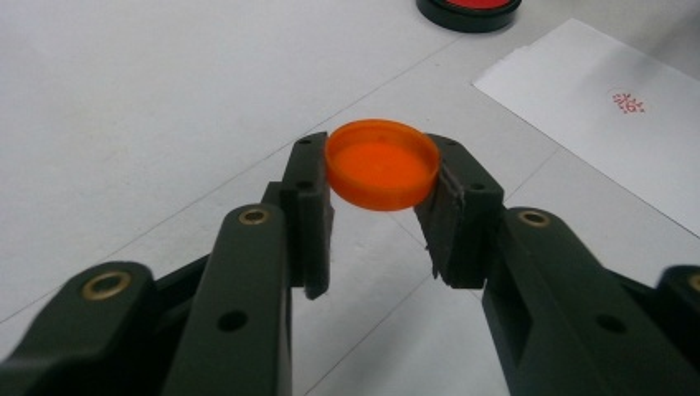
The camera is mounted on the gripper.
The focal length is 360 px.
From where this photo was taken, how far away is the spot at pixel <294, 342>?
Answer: From where the picture was taken, the spot at pixel <294, 342> is about 5.1 in away.
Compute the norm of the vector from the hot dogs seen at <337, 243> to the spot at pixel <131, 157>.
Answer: I can't find the hot dogs in this picture.
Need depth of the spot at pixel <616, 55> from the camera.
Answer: From where the picture was taken, the spot at pixel <616, 55> is about 8.8 in away.
